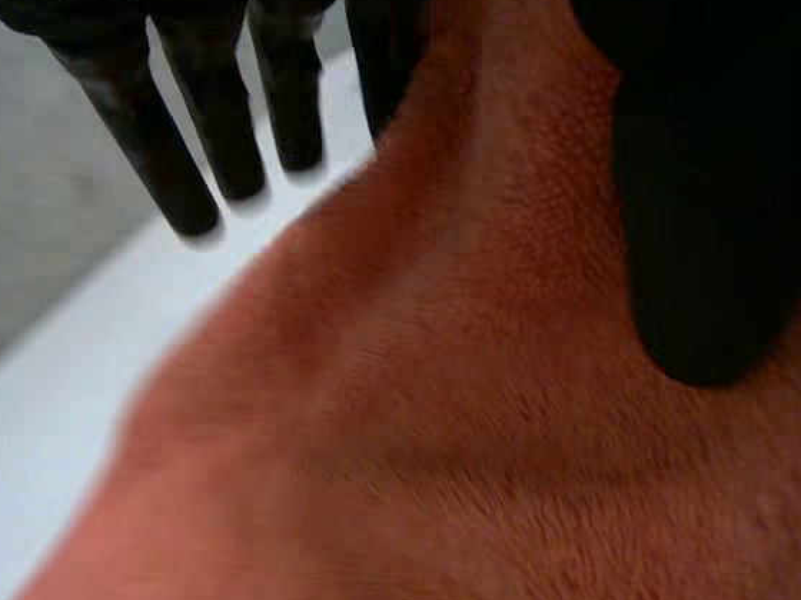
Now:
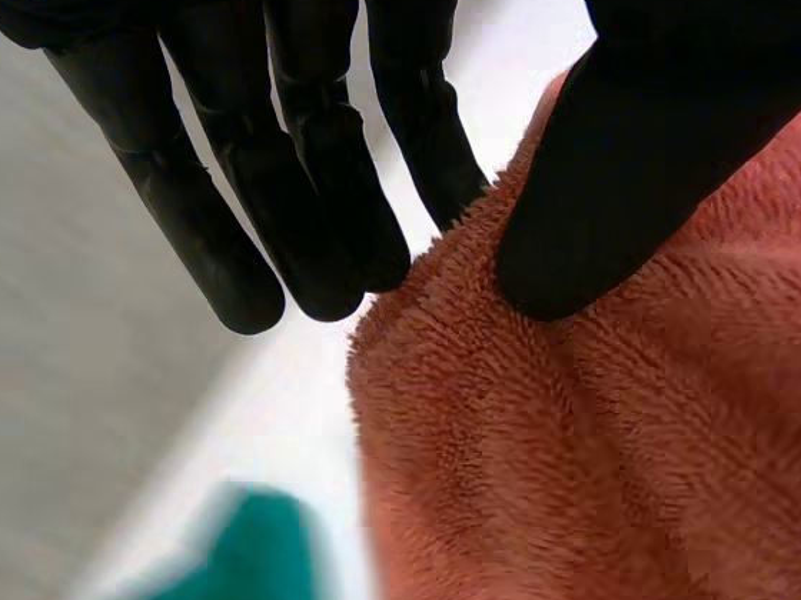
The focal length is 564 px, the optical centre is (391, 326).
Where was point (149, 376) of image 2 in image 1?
out of view
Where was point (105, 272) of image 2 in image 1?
out of view
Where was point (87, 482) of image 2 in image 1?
out of view
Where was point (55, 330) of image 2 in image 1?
out of view
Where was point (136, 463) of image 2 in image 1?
out of view
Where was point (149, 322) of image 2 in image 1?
out of view
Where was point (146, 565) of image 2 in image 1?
out of view
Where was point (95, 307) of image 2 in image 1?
out of view
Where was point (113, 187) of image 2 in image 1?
out of view
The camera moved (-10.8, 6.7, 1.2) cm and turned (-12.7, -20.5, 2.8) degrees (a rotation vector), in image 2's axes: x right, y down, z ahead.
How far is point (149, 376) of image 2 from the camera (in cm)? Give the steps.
In image 1: out of view, so can't triangulate
Depth ≈ 52.9 cm
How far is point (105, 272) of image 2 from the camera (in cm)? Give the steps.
In image 1: out of view, so can't triangulate
Depth ≈ 49.5 cm
